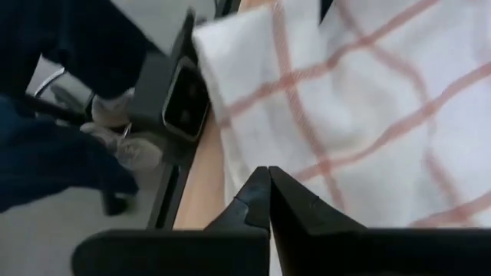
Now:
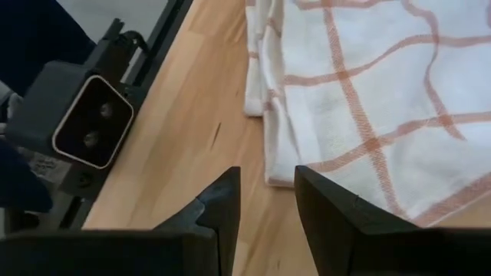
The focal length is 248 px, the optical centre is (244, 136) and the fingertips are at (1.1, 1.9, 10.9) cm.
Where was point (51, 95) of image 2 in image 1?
[154, 81]
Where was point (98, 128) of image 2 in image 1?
[188, 107]
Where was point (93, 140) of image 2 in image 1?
[186, 117]
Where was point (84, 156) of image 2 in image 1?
[182, 130]
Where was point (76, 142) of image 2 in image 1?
[176, 117]
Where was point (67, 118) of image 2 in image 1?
[171, 96]
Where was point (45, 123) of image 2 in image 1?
[155, 103]
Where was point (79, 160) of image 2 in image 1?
[178, 133]
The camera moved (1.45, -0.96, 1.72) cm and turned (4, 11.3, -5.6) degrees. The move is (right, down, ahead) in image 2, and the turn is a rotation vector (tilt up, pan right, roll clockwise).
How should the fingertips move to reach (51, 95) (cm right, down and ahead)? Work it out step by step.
In image 1: (154, 81)
Lens distortion: small
With the camera's turn undone = (154, 81) rotated by (-4, -11.3, 5.6) degrees = (101, 83)
Disparity in x = 101 - 51 = 50 px
Pixels from centre = 101 - 244 = -143 px
Depth = (focal length × move right - pixels from centre × move ahead) / disparity = (248 × 1.45 - (-143) × 1.72) / 50 = (359.6 - (-245.96)) / 50 = 605.56 / 50 = 12.1 cm
Right of the camera ≈ -9.6 cm
Down from the camera ≈ -2.0 cm
From the fingertips = (right, down, depth) - fingertips = (-9.6, -2.0, 12.1) - (1.1, 1.9, 10.9) = (-10.7, -3.9, 1.2) cm
If I closed now, would that point be between the fingertips? no
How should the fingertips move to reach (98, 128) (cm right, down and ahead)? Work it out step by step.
In image 1: (188, 107)
Lens distortion: small
With the camera's turn undone = (188, 107) rotated by (-4, -11.3, 5.6) degrees = (137, 115)
Disparity in x = 137 - 98 = 39 px
Pixels from centre = 137 - 244 = -107 px
Depth = (focal length × move right - pixels from centre × move ahead) / disparity = (248 × 1.45 - (-107) × 1.72) / 39 = (359.6 - (-184.04)) / 39 = 543.64 / 39 = 13.9 cm
Right of the camera = (x - centre x) × depth / focal length = (98 - 244) × 13.9 / 248 = -8.2 cm
Down from the camera = (y - centre y) × depth / focal length = (128 - 136) × 13.9 / 248 = -0.4 cm
From the fingertips = (right, down, depth) - fingertips = (-8.2, -0.4, 13.9) - (1.1, 1.9, 10.9) = (-9.3, -2.3, 3.0) cm
If I closed now, would that point be between the fingertips? no
